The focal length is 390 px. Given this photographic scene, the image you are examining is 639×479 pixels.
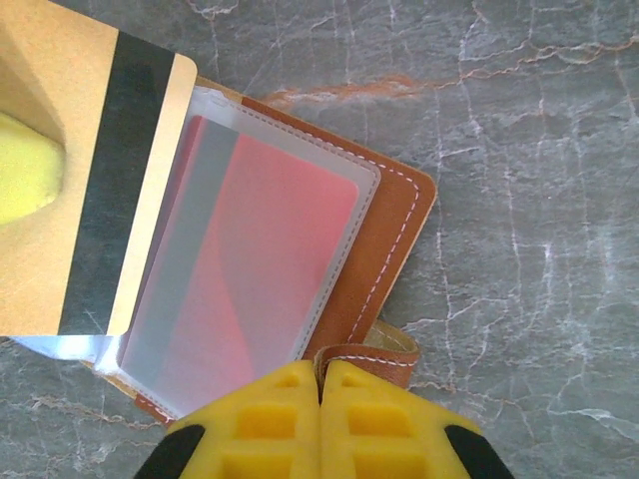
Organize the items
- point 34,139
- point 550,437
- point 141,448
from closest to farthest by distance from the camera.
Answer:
point 34,139
point 550,437
point 141,448

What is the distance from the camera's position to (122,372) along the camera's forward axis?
0.13 meters

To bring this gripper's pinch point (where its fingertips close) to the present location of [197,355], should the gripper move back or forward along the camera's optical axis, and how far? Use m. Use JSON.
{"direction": "forward", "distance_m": 0.024}

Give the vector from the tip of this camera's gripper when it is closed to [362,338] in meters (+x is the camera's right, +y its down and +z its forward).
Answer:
(0.010, -0.008, 0.009)

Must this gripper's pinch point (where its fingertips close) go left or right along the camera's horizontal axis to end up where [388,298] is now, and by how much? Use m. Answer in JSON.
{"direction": "right", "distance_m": 0.018}

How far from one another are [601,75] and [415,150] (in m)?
0.04

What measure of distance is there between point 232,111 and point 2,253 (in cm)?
6.8

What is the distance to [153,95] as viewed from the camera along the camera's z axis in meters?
0.10

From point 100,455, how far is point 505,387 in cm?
14.2

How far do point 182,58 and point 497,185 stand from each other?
8.6 cm

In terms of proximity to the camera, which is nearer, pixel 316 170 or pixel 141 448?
pixel 316 170

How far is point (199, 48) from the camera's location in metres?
0.11

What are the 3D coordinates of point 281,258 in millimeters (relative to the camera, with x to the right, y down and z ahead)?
(-11, 6, 105)

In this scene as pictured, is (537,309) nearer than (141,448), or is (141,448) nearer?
(537,309)

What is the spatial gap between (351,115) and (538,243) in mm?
59

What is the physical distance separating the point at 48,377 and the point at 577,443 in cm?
17.4

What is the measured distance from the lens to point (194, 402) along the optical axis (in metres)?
0.12

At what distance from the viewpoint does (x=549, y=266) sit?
0.324 ft

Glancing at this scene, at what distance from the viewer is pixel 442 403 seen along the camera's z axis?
0.11 m

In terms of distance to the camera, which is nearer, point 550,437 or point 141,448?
point 550,437

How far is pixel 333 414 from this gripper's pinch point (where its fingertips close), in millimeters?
27

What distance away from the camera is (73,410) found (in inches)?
5.59

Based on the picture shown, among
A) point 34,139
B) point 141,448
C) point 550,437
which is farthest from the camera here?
point 141,448

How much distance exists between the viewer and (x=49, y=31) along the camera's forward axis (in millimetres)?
82

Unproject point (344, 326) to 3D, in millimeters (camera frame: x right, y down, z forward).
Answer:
(6, 24, 103)

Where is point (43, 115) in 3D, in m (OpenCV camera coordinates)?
(-0.064, -0.028, 0.088)

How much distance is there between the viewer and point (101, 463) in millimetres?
142
